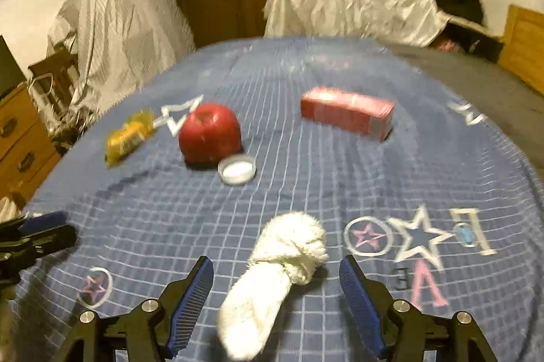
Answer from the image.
the red apple depth from viewpoint:
9.0 inches
camera-to-yellow crumpled wrapper distance:
11.7 inches
larger camera distance the pink box or the knotted white sock:
the pink box
width of the white jar lid:
1.5 inches
the blue checked bedspread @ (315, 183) distance to camera:
8.4 inches
distance from camera to the white jar lid:
9.2 inches
